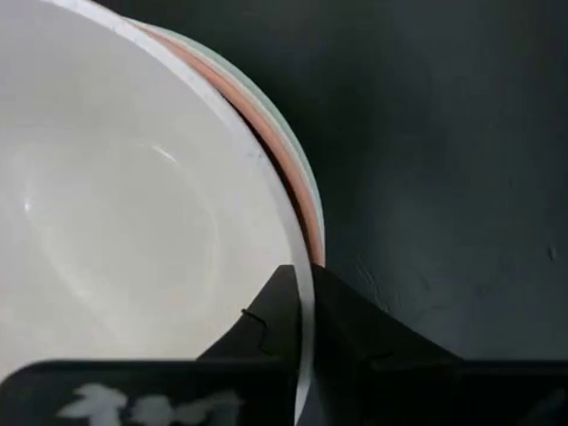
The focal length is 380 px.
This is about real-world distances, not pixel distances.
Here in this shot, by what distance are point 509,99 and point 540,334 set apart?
0.429 ft

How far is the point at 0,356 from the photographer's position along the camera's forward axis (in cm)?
14.2

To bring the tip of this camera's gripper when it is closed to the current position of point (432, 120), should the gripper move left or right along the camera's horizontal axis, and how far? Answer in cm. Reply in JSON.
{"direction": "right", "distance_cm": 6.4}

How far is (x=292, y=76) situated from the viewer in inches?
7.03

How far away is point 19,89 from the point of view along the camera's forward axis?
4.76 inches

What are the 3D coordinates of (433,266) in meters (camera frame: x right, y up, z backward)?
(0.080, -0.029, -0.208)

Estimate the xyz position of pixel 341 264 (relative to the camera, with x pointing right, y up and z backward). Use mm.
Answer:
(31, -28, -211)

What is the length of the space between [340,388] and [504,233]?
16.4 centimetres

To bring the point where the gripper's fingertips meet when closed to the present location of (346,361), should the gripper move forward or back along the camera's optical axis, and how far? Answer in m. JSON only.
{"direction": "back", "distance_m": 0.043}

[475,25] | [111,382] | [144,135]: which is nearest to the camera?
[111,382]

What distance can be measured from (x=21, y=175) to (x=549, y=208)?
236mm

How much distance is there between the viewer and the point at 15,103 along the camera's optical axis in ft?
0.410

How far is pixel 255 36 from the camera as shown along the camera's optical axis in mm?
175

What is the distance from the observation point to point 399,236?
0.666 feet

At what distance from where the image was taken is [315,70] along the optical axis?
0.177m

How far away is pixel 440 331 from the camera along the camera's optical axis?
0.221 m

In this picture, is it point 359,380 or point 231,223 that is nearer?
point 359,380

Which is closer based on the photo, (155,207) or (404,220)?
(155,207)

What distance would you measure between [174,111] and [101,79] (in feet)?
0.081

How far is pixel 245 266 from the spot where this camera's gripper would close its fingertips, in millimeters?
33

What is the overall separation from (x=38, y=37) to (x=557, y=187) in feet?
0.720

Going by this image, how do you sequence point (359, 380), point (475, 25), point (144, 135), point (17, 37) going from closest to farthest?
point (359, 380) → point (17, 37) → point (144, 135) → point (475, 25)

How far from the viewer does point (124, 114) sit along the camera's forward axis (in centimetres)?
12.7

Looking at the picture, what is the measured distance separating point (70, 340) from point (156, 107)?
0.337ft

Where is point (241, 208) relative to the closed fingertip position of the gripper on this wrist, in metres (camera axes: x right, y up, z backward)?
(-0.019, 0.020, -0.019)

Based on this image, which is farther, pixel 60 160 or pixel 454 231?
pixel 454 231

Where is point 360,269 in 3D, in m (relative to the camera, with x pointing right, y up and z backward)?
(0.041, -0.031, -0.211)
